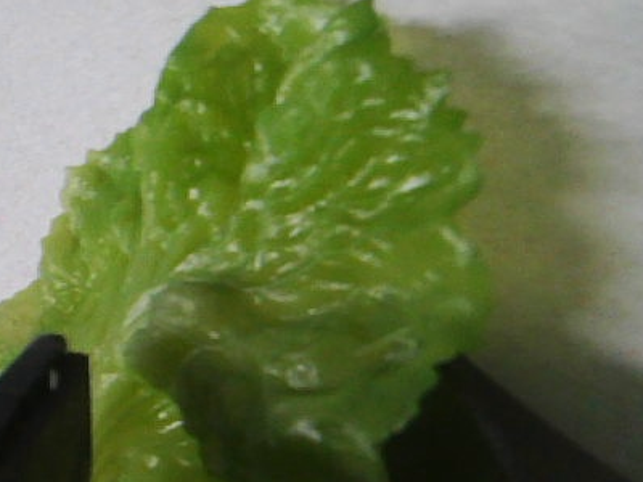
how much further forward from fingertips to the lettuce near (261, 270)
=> 0.015 metres.
